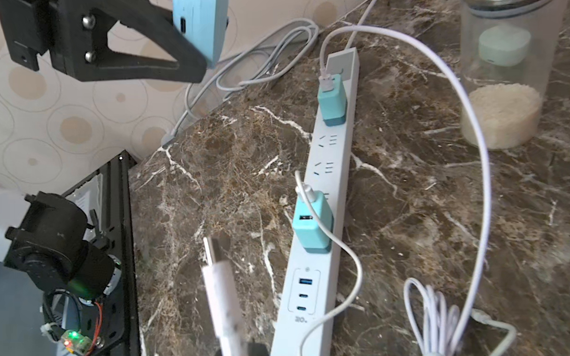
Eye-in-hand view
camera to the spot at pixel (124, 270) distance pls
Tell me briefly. About 430 mm.
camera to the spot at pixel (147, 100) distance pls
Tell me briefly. About 625 mm.
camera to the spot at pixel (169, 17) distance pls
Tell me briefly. About 166 mm.
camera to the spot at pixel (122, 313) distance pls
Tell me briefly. About 378 mm.
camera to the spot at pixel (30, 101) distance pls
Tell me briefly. About 527 mm.
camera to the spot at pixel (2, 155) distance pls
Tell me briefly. About 550 mm.
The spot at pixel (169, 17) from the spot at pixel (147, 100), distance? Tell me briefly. About 516 mm apart.
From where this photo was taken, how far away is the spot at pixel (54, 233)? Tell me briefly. Somewhere near 333 mm.
